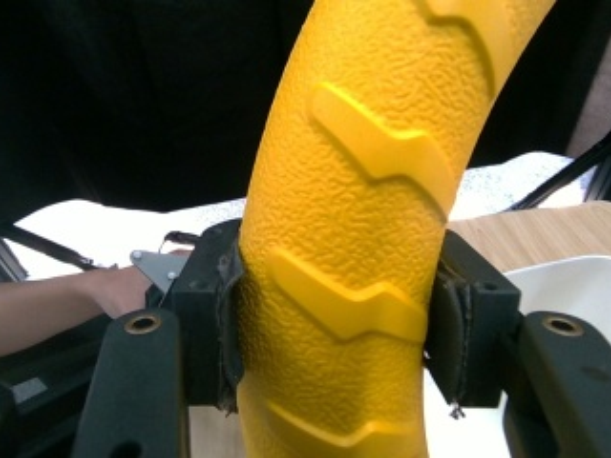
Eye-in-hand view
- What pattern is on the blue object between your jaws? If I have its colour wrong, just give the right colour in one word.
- Yellow
- Can you estimate how far the bin at [596, 294] is from the spot at pixel [220, 140]?
- about 111 centimeters
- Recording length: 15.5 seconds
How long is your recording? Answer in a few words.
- 15.5 seconds
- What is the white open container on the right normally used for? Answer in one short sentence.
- It is normally used for holding things.
- Estimate depth: the spot at pixel [81, 216].
- about 144 centimeters
- Tell me which of the bin at [596, 294] and the spot at pixel [60, 229] sits nearer to the lens.
- the bin at [596, 294]
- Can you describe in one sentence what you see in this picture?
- A thick, curved, textured object with raised zigzag ridges is between two dark gripper jaws, with a wood-grain surface, a pale container and part of a person's arm behind it.
- The spot at pixel [81, 216] to the spot at pixel [241, 195], how far?
- about 58 centimeters
